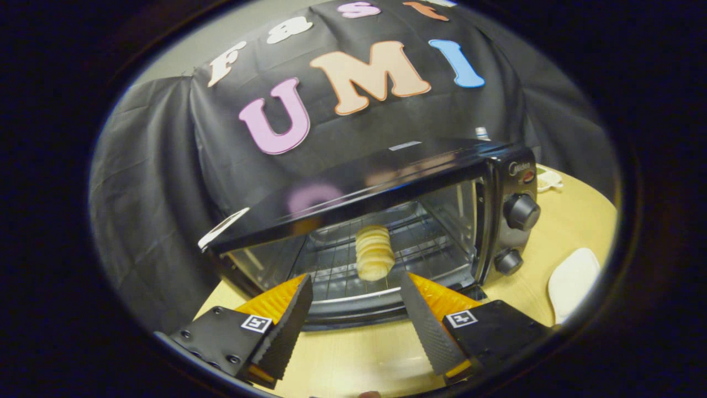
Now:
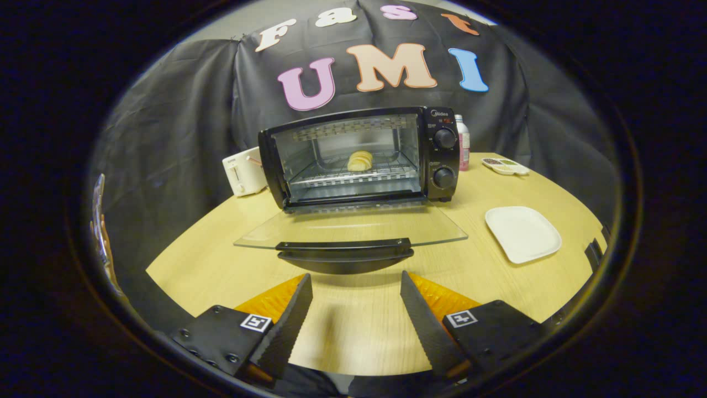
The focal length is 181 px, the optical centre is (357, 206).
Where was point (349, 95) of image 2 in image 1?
[328, 123]
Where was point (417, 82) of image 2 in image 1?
[407, 88]
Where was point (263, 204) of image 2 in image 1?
hidden
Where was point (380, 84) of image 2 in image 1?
[363, 100]
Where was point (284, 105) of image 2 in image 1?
[255, 150]
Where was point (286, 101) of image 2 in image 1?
[256, 144]
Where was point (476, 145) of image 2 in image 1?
hidden
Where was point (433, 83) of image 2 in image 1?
[426, 86]
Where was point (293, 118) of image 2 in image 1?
[270, 165]
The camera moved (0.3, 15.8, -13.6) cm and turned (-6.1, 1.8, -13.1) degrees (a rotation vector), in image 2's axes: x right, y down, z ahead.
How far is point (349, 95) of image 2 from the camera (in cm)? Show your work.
In image 1: (328, 123)
Lens distortion: too large to triangulate
Depth by eye ~ 66.6 cm
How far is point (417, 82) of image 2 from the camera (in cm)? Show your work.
In image 1: (407, 88)
Lens distortion: too large to triangulate
Depth by eye ~ 57.9 cm
